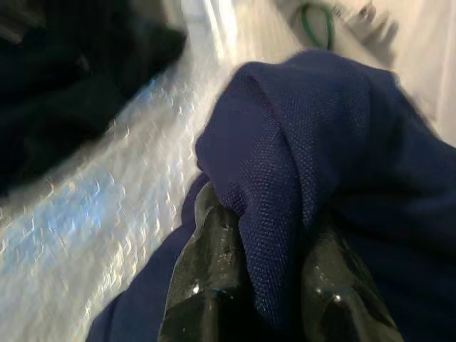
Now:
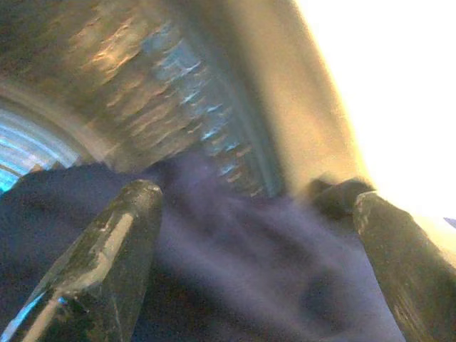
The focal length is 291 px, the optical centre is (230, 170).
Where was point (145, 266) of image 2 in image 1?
on the gripper
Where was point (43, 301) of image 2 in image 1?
on the gripper
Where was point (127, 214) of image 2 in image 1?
on the gripper
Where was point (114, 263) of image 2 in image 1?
on the gripper
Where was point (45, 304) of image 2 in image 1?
on the gripper
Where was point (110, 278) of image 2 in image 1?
on the gripper
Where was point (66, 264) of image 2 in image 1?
on the gripper
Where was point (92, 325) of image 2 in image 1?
on the gripper
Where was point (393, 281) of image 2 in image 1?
on the gripper
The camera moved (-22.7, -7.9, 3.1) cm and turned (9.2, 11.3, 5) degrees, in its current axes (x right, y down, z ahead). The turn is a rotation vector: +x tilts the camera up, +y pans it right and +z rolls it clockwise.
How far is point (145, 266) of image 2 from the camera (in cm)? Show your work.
In image 1: it moves with the camera, so can't triangulate
Depth by eye: about 8.1 cm
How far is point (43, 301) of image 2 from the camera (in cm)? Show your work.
In image 1: it moves with the camera, so can't triangulate
Depth by eye: about 5.4 cm
